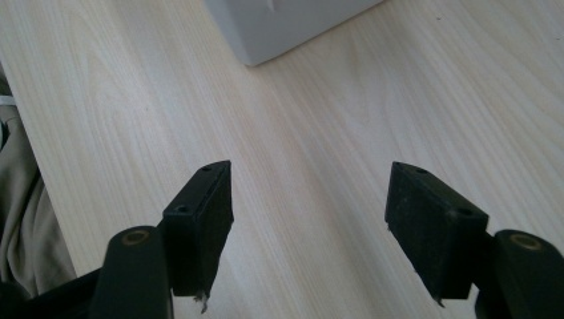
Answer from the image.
<question>Let me know the depth of the tub at (280, 25). Measure in millimetres. No need to be exact.</question>
<answer>192 mm.</answer>
<question>Distance from camera to the surface at (397, 32): does it exceed 400 mm? Return a boolean.</question>
<answer>False</answer>
<question>Please report the distance between the lens and the surface at (474, 122). Measure in millimetres. No need to be exact.</question>
<answer>207 mm.</answer>
<question>Depth estimate for the surface at (333, 196), please. Measure in millimetres. No need to be exact.</question>
<answer>206 mm.</answer>
